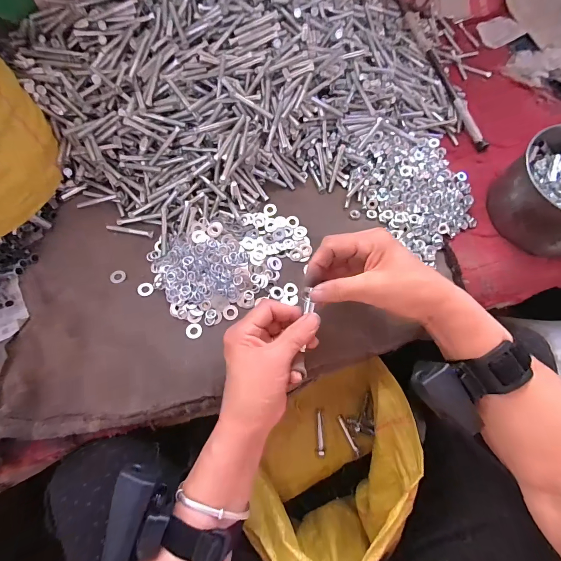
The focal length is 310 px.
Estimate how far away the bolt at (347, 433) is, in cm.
43.9
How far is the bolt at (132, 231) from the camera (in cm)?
37.5
